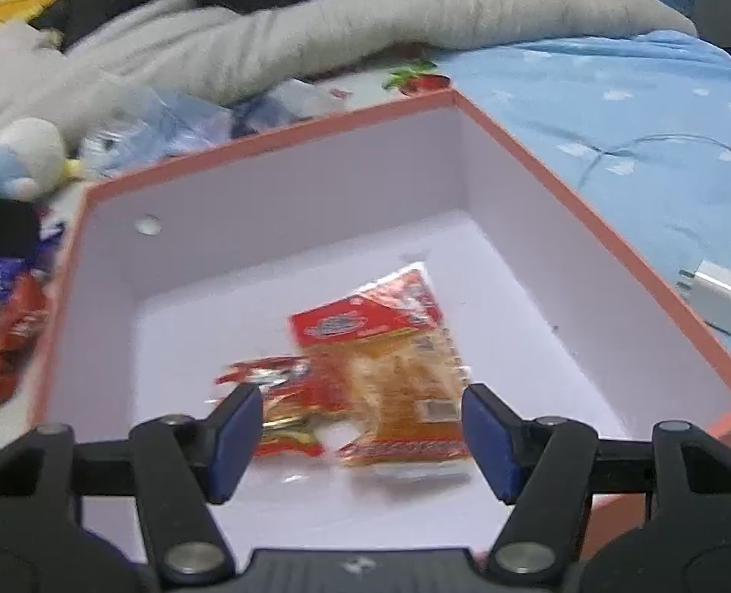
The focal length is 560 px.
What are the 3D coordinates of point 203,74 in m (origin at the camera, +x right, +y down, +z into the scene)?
(-0.217, -0.293, 0.690)

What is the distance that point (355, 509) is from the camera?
12.08 inches

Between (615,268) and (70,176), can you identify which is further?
(70,176)

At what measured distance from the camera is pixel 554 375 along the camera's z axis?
354 millimetres

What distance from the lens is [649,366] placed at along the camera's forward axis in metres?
0.267

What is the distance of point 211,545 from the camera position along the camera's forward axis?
0.199ft

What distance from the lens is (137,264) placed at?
0.447 meters

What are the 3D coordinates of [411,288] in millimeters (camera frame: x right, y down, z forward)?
(34, -6, 418)

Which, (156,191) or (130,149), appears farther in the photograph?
(130,149)

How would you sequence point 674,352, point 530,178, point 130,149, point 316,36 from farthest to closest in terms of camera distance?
point 316,36
point 130,149
point 530,178
point 674,352

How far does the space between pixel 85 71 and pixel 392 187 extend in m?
0.513

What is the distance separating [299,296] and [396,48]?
51.7 cm

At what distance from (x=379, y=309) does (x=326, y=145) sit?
0.134m

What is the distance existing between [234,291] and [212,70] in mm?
390

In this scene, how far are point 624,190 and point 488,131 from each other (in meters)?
0.189

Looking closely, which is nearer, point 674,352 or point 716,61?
point 674,352

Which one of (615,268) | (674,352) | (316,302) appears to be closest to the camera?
(674,352)

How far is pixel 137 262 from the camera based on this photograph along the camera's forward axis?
0.447m

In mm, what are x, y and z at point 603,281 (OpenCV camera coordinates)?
(131, -7, 294)

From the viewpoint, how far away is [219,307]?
44.8 centimetres

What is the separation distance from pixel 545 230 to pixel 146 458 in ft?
1.034

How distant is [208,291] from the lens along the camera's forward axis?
46.4cm

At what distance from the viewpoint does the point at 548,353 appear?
368mm
